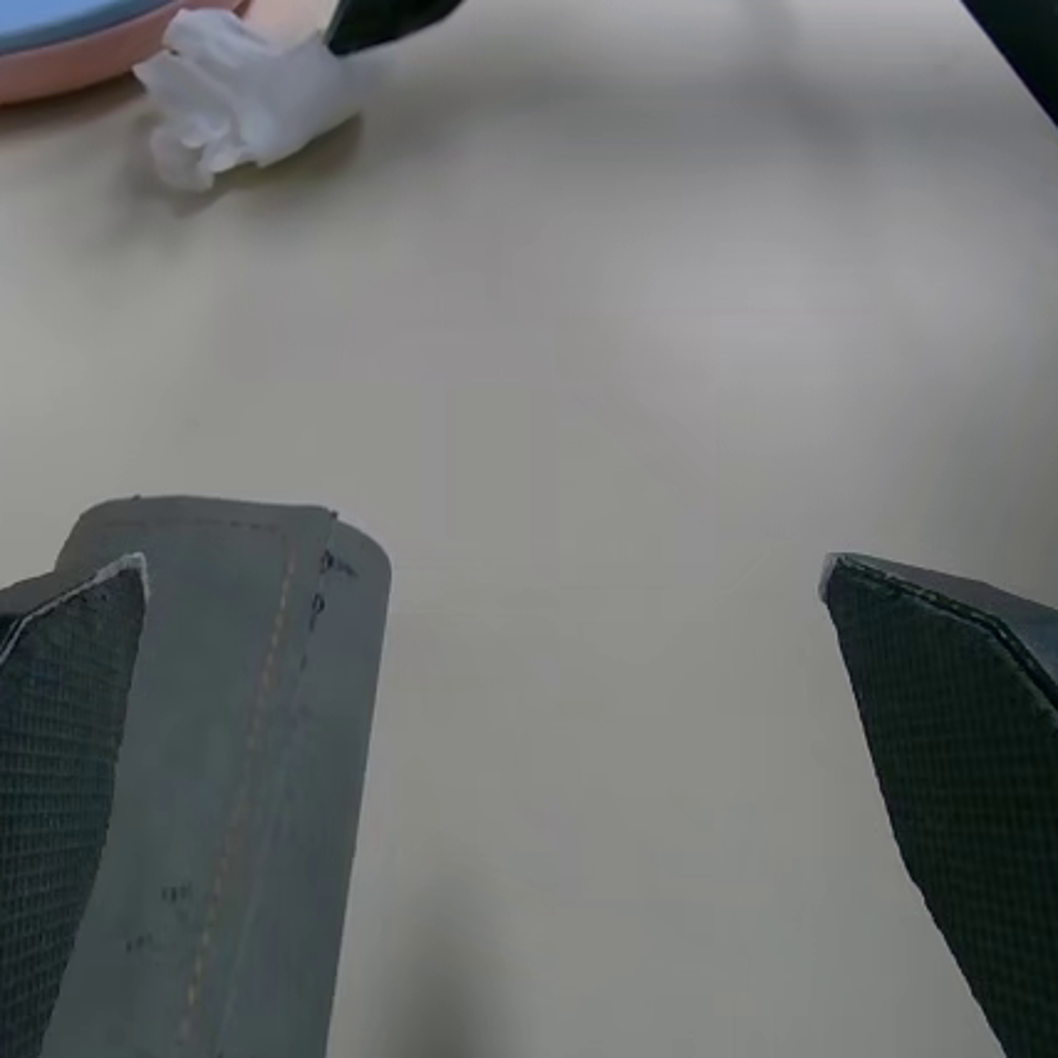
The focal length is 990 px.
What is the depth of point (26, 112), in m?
0.318
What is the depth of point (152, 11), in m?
0.308
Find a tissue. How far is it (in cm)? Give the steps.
Pixel: (244, 97)
Edges: (223, 11), (281, 159)
Apparent size = √((281 − 223)² + (159 − 11)²) = 159 px
True size ≈ 4.7 cm
Distance = focal length × true size / apparent size = 990 × 4.7 / 159 = 29.3 cm
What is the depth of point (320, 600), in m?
0.165
